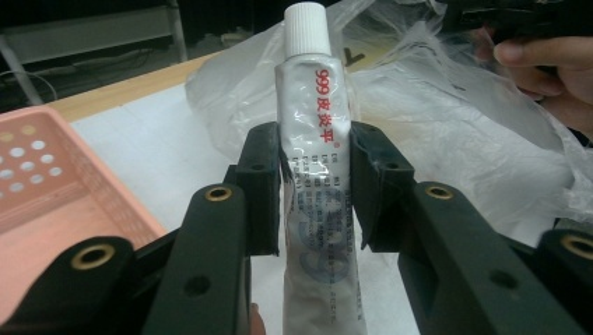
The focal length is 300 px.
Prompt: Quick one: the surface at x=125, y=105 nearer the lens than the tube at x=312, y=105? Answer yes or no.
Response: no

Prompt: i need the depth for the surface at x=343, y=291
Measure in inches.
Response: 3.7 inches

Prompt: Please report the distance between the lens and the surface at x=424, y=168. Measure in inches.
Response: 14.5 inches

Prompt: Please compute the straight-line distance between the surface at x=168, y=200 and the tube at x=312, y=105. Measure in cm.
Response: 24.0 centimetres

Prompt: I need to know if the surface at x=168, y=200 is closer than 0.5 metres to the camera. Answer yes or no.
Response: yes

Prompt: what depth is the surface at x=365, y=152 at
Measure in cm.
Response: 8.7 centimetres

